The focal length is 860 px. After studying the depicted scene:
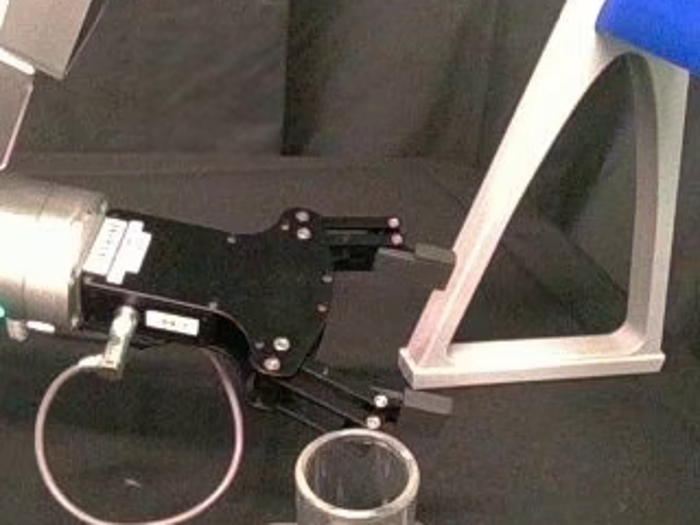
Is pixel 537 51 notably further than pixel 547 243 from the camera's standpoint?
Yes

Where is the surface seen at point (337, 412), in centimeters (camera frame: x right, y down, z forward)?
(-0.5, 5.7, 32.6)

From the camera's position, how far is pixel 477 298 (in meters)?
0.60

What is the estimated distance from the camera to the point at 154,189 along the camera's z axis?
71.1 centimetres

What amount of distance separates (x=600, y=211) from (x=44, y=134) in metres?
0.56

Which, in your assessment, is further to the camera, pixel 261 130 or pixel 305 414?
pixel 261 130

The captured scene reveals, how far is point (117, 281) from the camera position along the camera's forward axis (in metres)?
0.33

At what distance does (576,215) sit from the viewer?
3.044 ft

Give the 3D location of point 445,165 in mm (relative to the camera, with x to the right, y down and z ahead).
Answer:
(89, -92, 830)

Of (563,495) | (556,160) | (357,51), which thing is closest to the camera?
(563,495)

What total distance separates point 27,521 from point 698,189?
735mm

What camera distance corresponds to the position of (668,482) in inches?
18.01

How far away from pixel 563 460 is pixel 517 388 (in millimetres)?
61

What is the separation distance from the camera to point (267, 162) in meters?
0.78

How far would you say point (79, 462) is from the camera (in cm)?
40.3

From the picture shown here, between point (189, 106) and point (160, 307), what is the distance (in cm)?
47.1

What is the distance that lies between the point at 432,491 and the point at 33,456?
7.67 inches

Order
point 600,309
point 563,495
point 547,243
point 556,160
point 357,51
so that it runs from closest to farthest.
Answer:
point 563,495 → point 600,309 → point 547,243 → point 357,51 → point 556,160

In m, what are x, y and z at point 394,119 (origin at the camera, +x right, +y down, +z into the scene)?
(0.041, -0.136, 0.826)

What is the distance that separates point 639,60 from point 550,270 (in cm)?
23.5

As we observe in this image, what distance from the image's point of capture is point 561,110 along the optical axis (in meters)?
0.44

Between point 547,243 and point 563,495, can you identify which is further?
point 547,243

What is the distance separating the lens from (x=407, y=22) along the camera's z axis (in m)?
0.78
